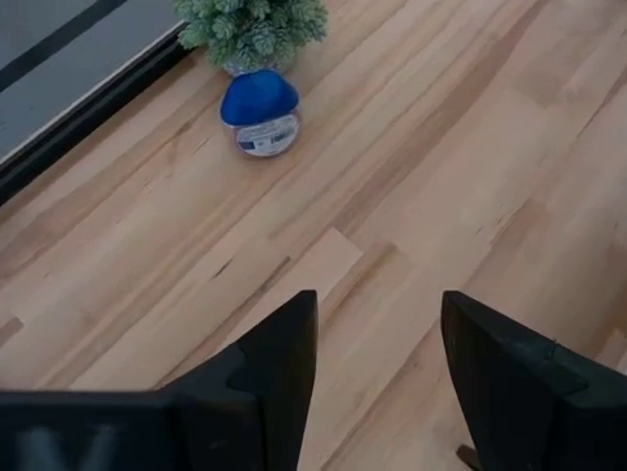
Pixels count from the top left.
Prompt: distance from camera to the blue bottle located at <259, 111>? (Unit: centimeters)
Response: About 36.8 cm from the camera.

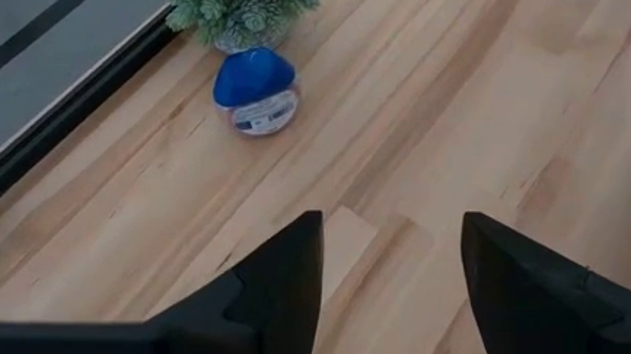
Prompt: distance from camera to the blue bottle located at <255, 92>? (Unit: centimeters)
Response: About 38.7 cm from the camera.

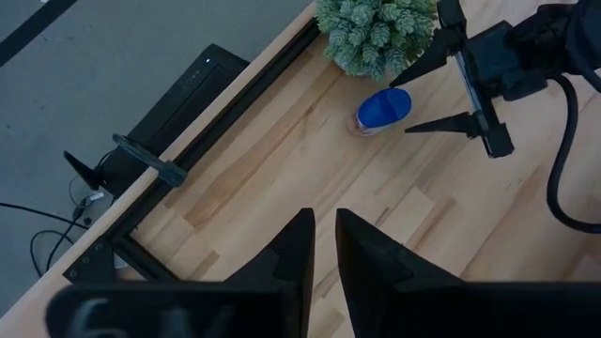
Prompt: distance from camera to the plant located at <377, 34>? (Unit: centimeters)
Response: About 32.9 cm from the camera.

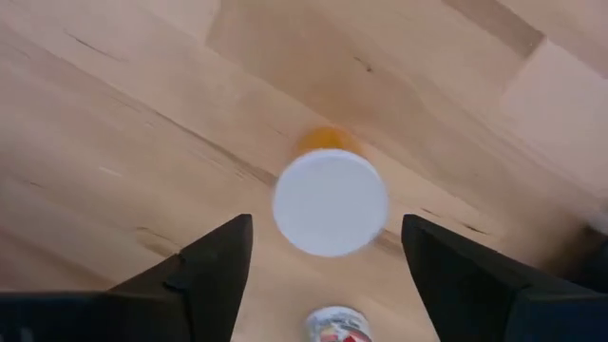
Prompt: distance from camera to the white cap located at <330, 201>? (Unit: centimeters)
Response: About 12.0 cm from the camera.

